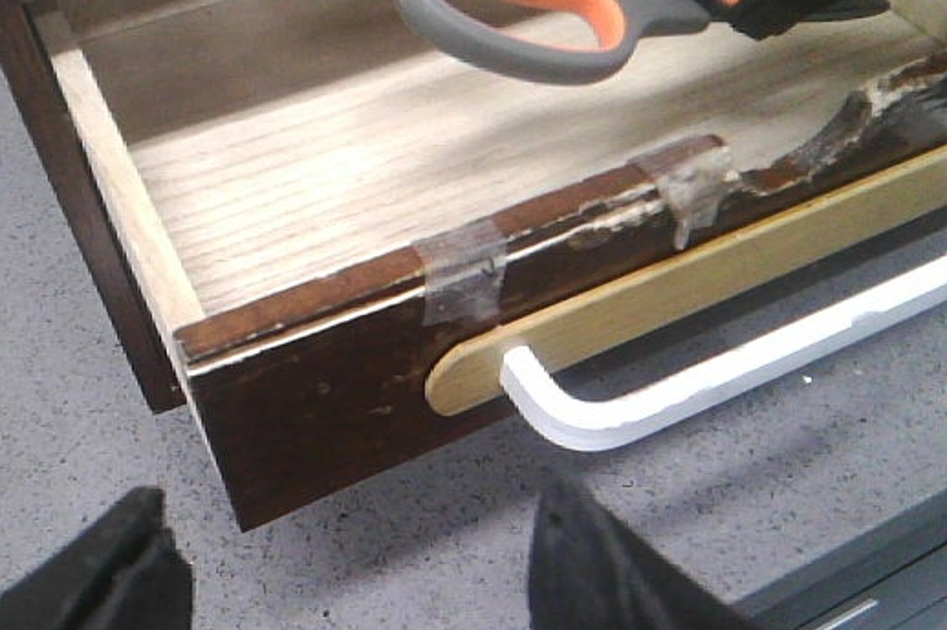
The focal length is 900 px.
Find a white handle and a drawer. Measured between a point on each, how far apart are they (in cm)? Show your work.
White handle: at (590, 425), depth ≈ 21.0 cm
Drawer: at (310, 204), depth ≈ 31.3 cm
Offset across the image ≈ 9.9 cm
Depth offset = 31.3 - 21.0 = 10.3 cm
Distance = sqrt(offset across the image^2 + depth offset^2) = sqrt(9.9^2 + 10.3^2) = 14.3 cm
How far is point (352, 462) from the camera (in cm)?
23.8
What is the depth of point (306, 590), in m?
0.35
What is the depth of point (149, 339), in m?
0.37
